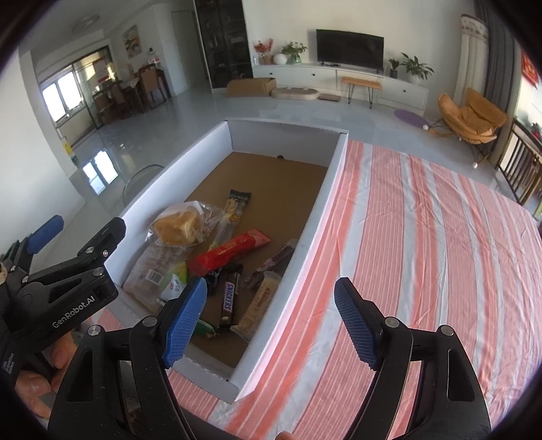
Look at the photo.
What's the straight distance from point (402, 103) over to point (154, 146)?
a. 6.1 m
b. 12.2 m
c. 3.0 m
d. 24.3 m

c

What depth does the camera see point (115, 166) at?
a. 1.3 m
b. 2.0 m

b

camera to point (402, 103) distance pls
a. 3.0 m
b. 4.8 m
c. 1.2 m
d. 1.9 m

d

distance camera point (154, 146)
a. 5.1 m
b. 3.2 m
c. 2.0 m

c

From this vantage point, how far off is point (272, 147)?
a. 0.5 m
b. 0.3 m
c. 0.1 m
d. 0.2 m

a

Given point (263, 111) and point (199, 52), return the one closer to the camera.
a. point (263, 111)
b. point (199, 52)

a

Tell me if point (354, 317) is beyond 0.17 m from the camera.
a. No
b. Yes

a

